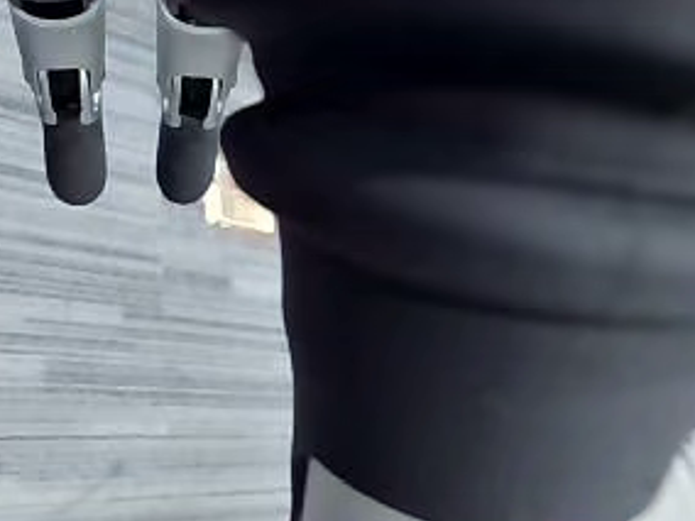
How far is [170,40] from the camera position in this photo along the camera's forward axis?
140 mm

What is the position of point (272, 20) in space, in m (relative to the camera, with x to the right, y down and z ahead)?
(-0.006, -0.020, 0.062)

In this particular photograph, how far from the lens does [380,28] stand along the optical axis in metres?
0.056

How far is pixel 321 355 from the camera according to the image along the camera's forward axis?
63 millimetres

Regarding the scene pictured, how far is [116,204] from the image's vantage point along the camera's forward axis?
0.751m

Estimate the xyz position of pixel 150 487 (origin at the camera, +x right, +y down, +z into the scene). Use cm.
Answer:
(-19.8, 23.1, 71.9)

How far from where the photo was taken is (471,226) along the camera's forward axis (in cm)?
5.3

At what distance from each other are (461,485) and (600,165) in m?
0.026

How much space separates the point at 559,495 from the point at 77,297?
0.692 metres

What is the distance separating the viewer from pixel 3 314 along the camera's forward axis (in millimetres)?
637

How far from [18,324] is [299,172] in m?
0.663

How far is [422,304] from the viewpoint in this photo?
0.185ft

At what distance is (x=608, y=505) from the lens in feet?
0.221

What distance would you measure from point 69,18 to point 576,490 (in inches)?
4.81

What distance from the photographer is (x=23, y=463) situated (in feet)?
2.073

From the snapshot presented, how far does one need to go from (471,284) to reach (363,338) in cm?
1.0

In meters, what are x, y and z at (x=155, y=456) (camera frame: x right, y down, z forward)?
(-0.195, 0.200, 0.729)
